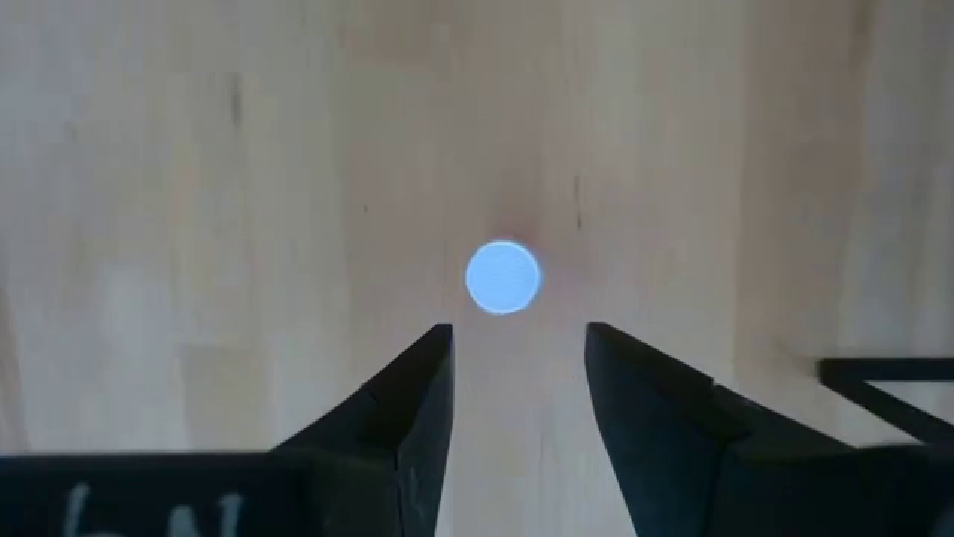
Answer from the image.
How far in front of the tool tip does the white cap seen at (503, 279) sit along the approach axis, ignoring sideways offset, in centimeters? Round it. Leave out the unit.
7
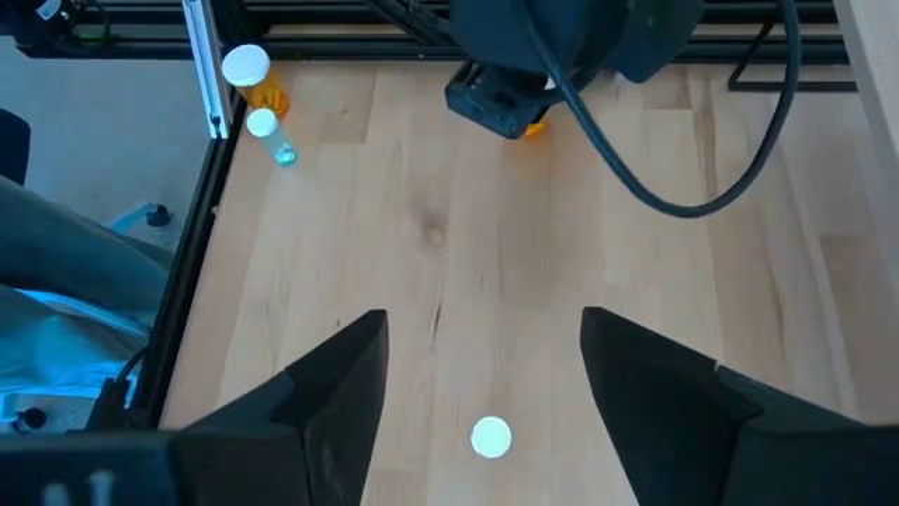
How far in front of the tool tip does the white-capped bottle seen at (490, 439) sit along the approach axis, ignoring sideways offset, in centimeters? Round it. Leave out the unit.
14
